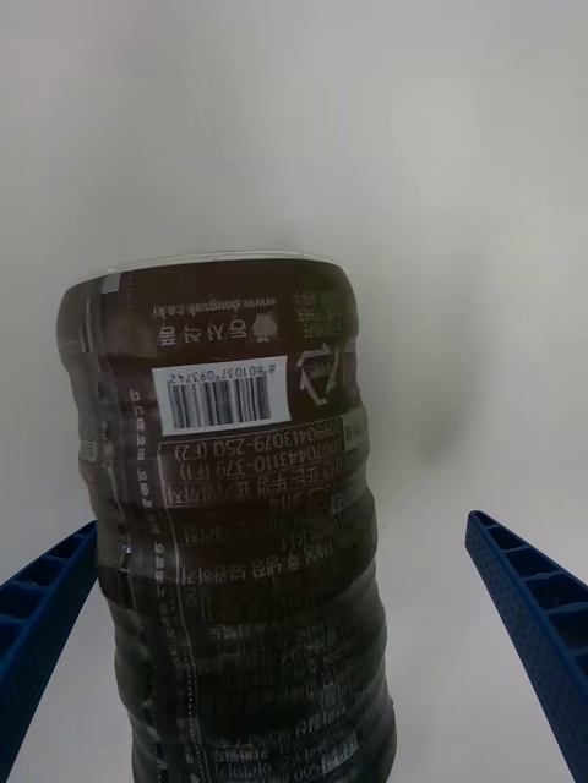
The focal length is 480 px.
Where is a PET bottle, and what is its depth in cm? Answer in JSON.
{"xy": [234, 526], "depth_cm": 8.9}
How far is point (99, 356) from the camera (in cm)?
8.9
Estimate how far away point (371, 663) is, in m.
0.11
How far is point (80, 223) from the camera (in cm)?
14.6
